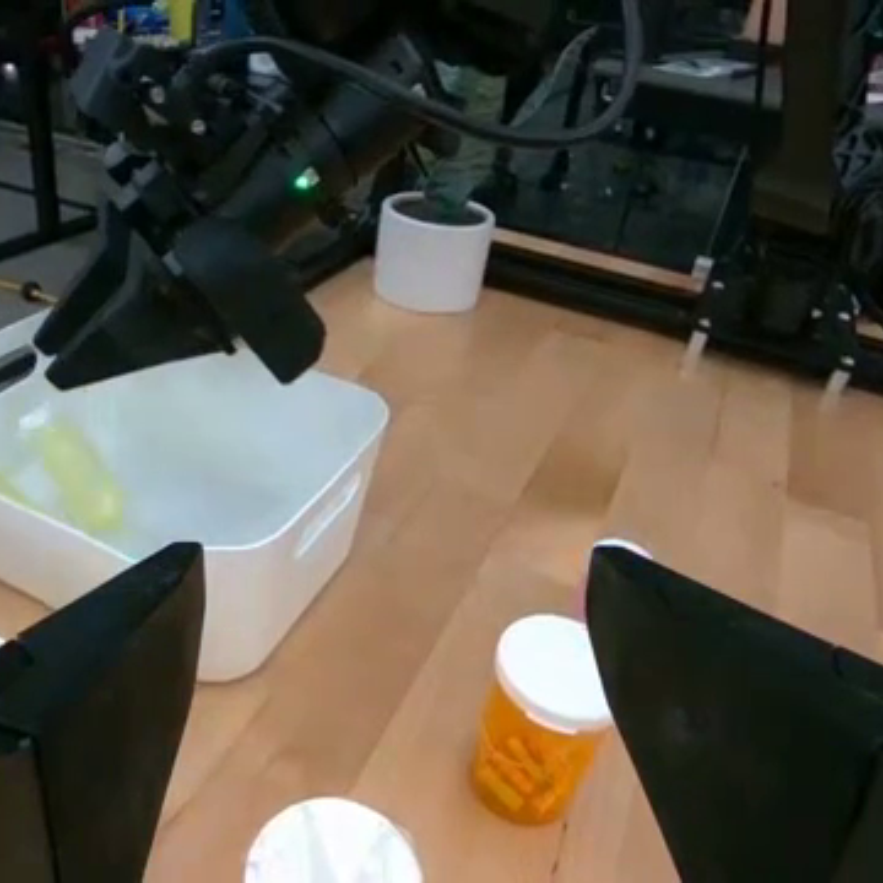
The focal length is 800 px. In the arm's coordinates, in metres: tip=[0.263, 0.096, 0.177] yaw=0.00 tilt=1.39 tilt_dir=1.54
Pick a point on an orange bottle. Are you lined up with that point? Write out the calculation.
Orange bottle: at (545, 714)
Spot straight below the gripper: below the picture
Offset right in the picture ~ 0.074 m
Offset up in the picture ~ 0.087 m
Picture right, in the arm's axes = (cos(yaw), sin(yaw)) = (cos(0.00), sin(0.00)) = (1.000, 0.000)
Picture up, in the arm's axes = (-sin(yaw), cos(yaw)) = (0.000, 1.000)
Move = offset right * picture right + offset up * picture up = 0.074 * (1.000, 0.000) + 0.087 * (0.000, 1.000) = (0.074, 0.087) m
Goal = tip + move = (0.263, 0.096) + (0.074, 0.087) = (0.337, 0.183) m
Distance to move = sqrt(0.074**2 + 0.087**2) = 0.114 m
Lined up (within 0.02 m)? 0.114 >= 0.02, so no
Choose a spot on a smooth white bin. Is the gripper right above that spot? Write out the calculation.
Smooth white bin: at (239, 452)
Spot straight below the gripper: below the picture
Offset right in the picture ~ -0.038 m
Offset up in the picture ~ 0.281 m
Picture right, in the arm's axes = (cos(yaw), sin(yaw)) = (cos(0.00), sin(0.00)) = (1.000, 0.000)
Picture up, in the arm's axes = (-sin(yaw), cos(yaw)) = (0.000, 1.000)
Move = offset right * picture right + offset up * picture up = -0.038 * (1.000, 0.000) + 0.281 * (0.000, 1.000) = (-0.038, 0.281) m
Goal = tip + move = (0.263, 0.096) + (-0.038, 0.281) = (0.225, 0.377) m
Distance to move = sqrt((-0.038)**2 + 0.281**2) = 0.284 m
Lined up (within 0.02 m)? 0.284 >= 0.02, so no
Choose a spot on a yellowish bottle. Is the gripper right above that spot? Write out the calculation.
Yellowish bottle: at (55, 437)
Spot straight below the gripper: below the picture
Offset right in the picture ~ -0.138 m
Offset up in the picture ~ 0.287 m
Picture right, in the arm's axes = (cos(yaw), sin(yaw)) = (cos(0.00), sin(0.00)) = (1.000, 0.000)
Picture up, in the arm's axes = (-sin(yaw), cos(yaw)) = (0.000, 1.000)
Move = offset right * picture right + offset up * picture up = -0.138 * (1.000, 0.000) + 0.287 * (0.000, 1.000) = (-0.138, 0.287) m
Goal = tip + move = (0.263, 0.096) + (-0.138, 0.287) = (0.125, 0.383) m
Distance to move = sqrt((-0.138)**2 + 0.287**2) = 0.318 m
Lined up (within 0.02 m)? 0.318 >= 0.02, so no
